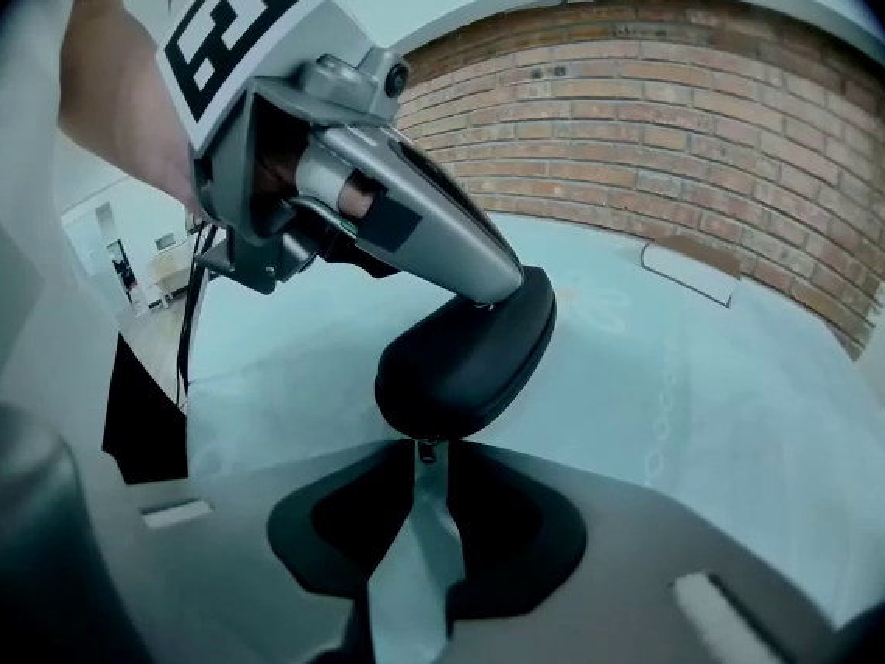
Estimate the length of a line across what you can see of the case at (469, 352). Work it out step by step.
Physical span ≈ 5.6 cm
Edge pixels: (438, 308), (507, 406)
Span in pixels = √((507 - 438)² + (406 - 308)²) = 120 px
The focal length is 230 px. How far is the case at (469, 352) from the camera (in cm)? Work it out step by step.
Depth = focal length × physical span / span in pixels = 230 × 5.6 / 120 = 10.7 cm
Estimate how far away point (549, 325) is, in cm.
13.9
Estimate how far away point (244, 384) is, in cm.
15.3
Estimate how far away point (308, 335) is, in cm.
20.5
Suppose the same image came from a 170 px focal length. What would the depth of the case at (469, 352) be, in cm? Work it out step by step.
Depth = focal length × physical span / span in pixels = 170 × 5.6 / 120 = 7.9 cm
